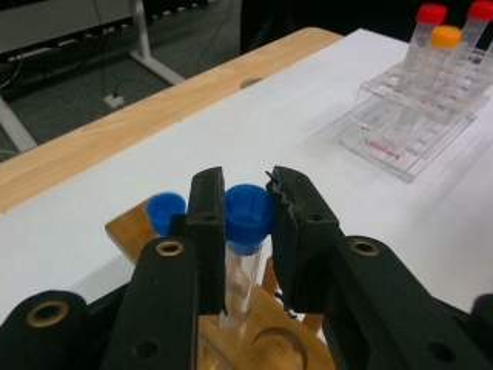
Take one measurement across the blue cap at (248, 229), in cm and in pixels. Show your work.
True size ≈ 2.0 cm
Endpoints: (248, 185), (248, 255)
Size in the image = 255 - 185 = 70 px
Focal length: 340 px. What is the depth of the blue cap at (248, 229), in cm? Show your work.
Depth = focal length × true size / size in the image = 340 × 2.0 / 70 = 9.7 cm
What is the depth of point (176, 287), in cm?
6.1
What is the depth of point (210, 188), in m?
0.092
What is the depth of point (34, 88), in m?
1.631
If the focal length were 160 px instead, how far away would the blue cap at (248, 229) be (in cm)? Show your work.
Depth = focal length × true size / size in the image = 160 × 2.0 / 70 = 4.6 cm
